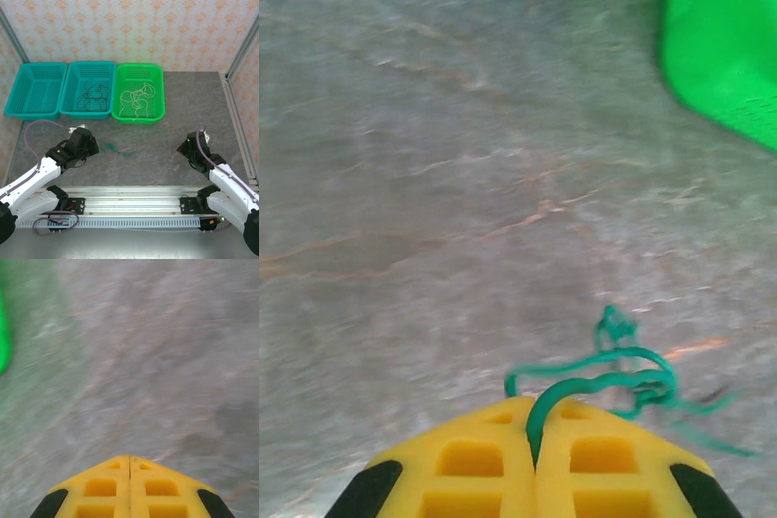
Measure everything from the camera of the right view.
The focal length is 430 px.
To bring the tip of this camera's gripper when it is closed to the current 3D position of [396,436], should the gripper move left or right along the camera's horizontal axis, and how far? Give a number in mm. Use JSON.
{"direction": "left", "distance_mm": 53}

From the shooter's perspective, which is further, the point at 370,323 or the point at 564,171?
the point at 564,171

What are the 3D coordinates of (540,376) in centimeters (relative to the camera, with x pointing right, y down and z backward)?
(1.1, 5.6, -20.0)

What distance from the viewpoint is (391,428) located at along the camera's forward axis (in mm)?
172

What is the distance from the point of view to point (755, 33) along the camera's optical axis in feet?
0.56

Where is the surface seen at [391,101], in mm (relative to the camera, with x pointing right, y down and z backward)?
(-55, -69, -187)

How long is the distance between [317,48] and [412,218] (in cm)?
8.0

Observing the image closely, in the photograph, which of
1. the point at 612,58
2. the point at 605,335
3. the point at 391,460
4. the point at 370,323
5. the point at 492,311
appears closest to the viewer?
the point at 391,460

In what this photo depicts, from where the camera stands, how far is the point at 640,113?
24.1 cm

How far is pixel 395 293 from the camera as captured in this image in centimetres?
17.9

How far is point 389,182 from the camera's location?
18.3 centimetres

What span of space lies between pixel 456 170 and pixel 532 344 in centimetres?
8.8

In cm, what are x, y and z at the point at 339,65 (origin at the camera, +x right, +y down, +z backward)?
(-7.5, -8.2, -18.0)

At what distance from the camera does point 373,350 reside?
17.3cm

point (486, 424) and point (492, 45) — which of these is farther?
point (492, 45)

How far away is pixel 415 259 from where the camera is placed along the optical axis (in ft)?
0.60

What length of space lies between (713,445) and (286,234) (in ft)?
0.79

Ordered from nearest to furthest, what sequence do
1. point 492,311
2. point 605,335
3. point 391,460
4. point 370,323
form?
point 391,460, point 370,323, point 492,311, point 605,335

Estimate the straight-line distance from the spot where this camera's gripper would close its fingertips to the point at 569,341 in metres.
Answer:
0.12

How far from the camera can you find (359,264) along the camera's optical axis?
17.5 cm

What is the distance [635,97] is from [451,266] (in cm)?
14.6

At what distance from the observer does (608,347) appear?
216mm

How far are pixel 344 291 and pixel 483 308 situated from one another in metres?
0.06

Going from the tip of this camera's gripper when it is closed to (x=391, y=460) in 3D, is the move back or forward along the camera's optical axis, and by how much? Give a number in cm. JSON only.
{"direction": "back", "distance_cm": 2.8}

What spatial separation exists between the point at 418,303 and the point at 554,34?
15.8 centimetres

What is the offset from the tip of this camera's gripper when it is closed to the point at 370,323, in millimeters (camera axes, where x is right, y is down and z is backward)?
(-63, -8, -80)

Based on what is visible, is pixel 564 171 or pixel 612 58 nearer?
pixel 564 171
